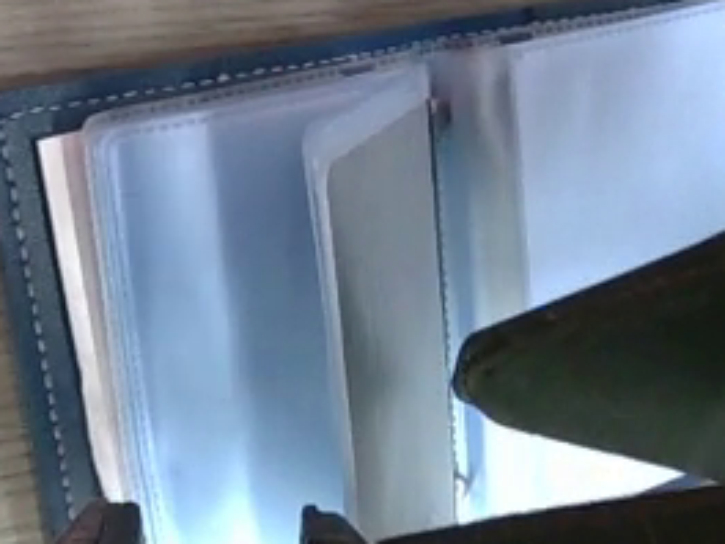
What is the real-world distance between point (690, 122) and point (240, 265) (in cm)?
9.2

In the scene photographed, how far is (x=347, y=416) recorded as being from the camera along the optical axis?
0.622ft

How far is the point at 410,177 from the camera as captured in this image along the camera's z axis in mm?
188

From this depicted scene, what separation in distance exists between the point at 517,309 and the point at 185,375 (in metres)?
0.063

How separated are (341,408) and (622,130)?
0.237 ft

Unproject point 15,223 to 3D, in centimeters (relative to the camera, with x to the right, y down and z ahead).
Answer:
(-5.5, -0.8, 16.7)

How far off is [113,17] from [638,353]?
0.093m

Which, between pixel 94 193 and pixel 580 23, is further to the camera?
pixel 580 23

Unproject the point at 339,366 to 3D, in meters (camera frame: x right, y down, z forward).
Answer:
(-0.004, 0.017, 0.187)

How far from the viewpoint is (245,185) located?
6.91 inches

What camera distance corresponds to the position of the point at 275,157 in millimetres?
177

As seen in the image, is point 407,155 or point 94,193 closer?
point 94,193

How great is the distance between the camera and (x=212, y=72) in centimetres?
17.6

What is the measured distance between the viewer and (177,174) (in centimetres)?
17.0

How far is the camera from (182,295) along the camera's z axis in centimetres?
17.5

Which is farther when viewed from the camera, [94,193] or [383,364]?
[383,364]

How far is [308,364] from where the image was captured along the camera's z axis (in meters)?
0.187

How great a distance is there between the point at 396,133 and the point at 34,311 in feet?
0.219

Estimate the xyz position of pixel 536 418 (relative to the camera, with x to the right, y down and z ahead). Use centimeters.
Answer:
(2.7, 2.3, 17.1)

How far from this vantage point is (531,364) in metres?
0.165

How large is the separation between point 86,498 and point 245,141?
0.066 metres
